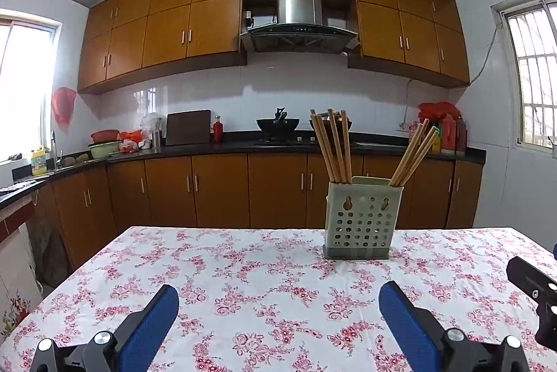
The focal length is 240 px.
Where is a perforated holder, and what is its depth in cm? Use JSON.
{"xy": [361, 216], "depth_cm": 40.2}
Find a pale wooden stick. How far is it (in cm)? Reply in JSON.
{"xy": [333, 117], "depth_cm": 31.7}
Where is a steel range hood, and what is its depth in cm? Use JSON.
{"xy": [300, 29], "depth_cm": 131.1}
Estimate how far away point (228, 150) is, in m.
1.48
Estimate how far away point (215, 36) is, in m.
1.38
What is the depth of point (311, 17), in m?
1.38
